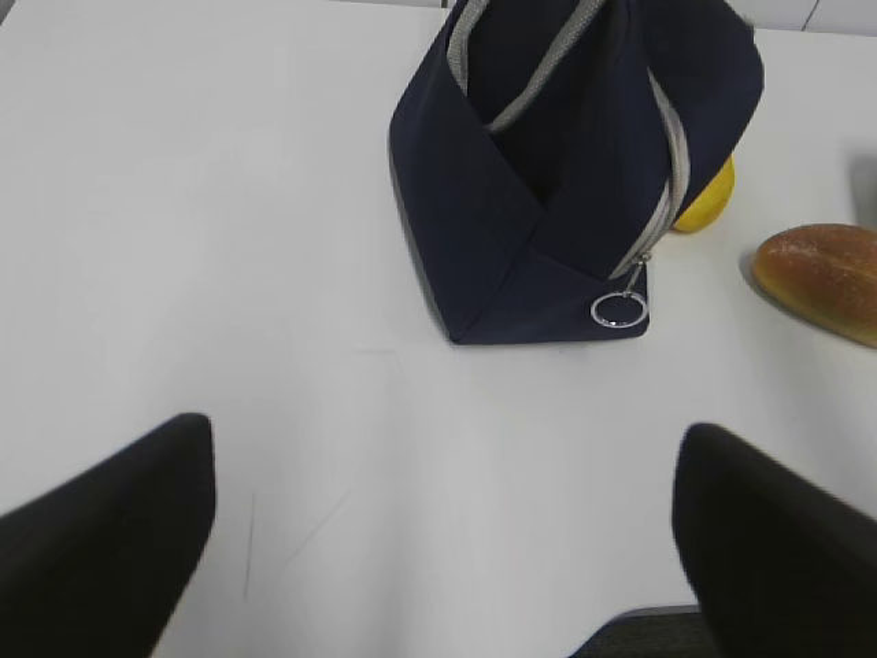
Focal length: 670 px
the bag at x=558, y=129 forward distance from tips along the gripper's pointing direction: 0.25 m
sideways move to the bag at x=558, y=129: 0.06 m right
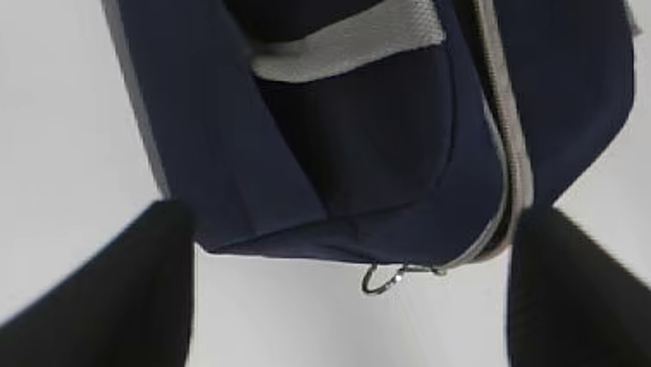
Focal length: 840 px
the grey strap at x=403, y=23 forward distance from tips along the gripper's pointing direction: 0.14 m
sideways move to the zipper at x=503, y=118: 0.05 m right
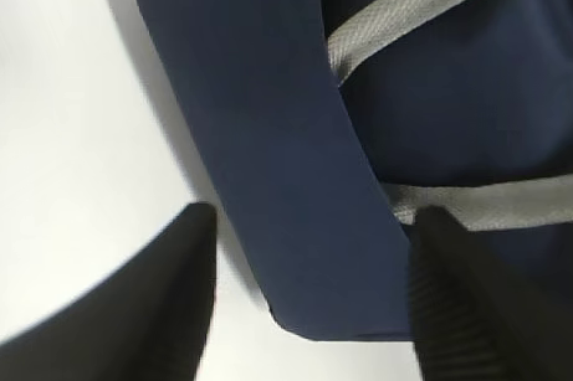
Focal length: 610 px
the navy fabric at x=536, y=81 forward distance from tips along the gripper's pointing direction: 0.07 m
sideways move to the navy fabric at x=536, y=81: 0.07 m right
